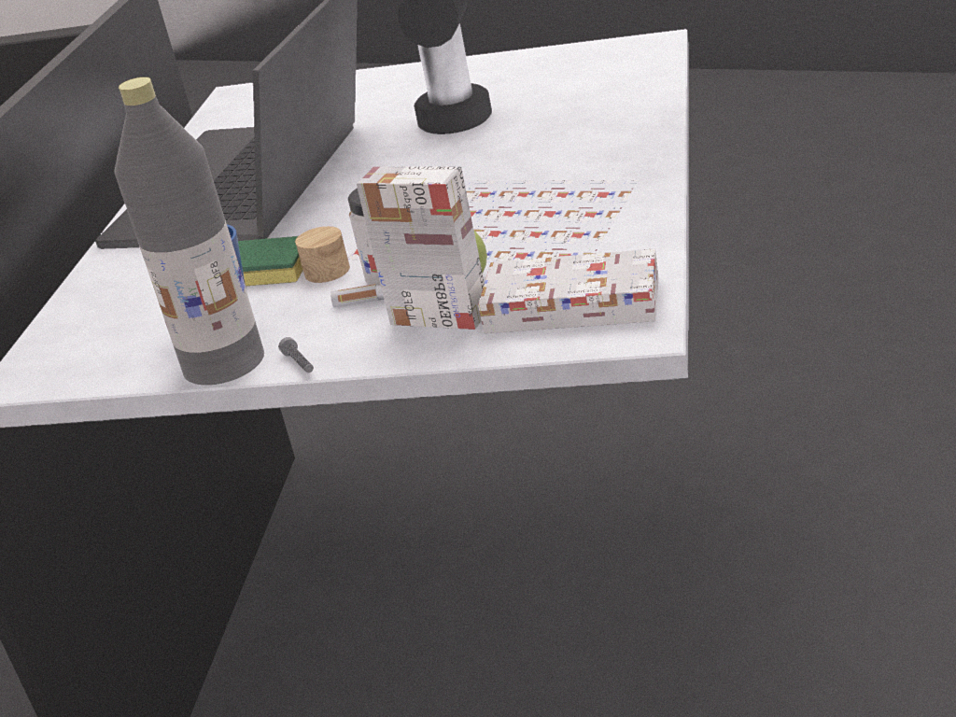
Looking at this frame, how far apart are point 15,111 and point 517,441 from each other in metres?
1.160

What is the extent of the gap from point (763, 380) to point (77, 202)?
1.330 meters

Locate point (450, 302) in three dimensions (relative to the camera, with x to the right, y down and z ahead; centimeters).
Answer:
(-2.8, -5.8, 138.5)

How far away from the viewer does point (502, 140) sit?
1.808 m

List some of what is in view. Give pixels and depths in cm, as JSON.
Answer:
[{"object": "bolt", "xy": [292, 351], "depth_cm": 139.3}, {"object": "bottle", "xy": [185, 242], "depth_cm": 130.7}]

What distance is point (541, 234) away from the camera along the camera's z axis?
5.087 feet

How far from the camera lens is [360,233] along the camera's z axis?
146.6 cm

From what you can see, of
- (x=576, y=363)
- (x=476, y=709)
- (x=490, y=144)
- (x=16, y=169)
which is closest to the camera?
(x=576, y=363)

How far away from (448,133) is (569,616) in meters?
0.778

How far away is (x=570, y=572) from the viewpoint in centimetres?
219.7

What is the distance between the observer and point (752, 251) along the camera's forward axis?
299.9cm

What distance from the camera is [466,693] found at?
6.594 feet

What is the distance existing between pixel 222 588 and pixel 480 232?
93.3 cm

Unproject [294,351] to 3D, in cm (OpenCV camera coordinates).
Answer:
(-18.9, -0.7, 139.1)

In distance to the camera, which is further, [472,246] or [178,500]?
[178,500]

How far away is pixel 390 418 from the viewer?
8.785ft

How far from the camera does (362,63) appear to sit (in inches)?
179.91

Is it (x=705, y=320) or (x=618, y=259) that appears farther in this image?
(x=705, y=320)
